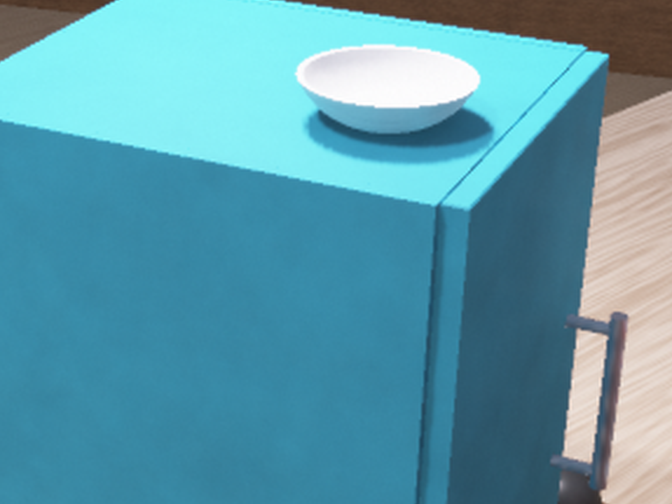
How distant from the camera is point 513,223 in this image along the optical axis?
844mm

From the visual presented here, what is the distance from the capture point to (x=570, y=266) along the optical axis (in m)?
0.99

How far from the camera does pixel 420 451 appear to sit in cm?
82.4

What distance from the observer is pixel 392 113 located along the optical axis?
815 mm

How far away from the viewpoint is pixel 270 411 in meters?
0.85

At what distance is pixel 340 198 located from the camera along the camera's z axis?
783 mm

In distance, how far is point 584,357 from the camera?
1.50 metres

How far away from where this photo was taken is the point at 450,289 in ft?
2.58
